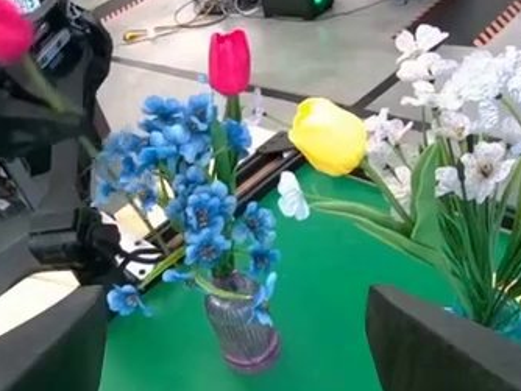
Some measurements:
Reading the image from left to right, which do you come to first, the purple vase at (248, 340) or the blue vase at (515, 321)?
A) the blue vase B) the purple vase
B)
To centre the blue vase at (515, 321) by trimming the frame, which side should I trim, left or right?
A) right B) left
B)
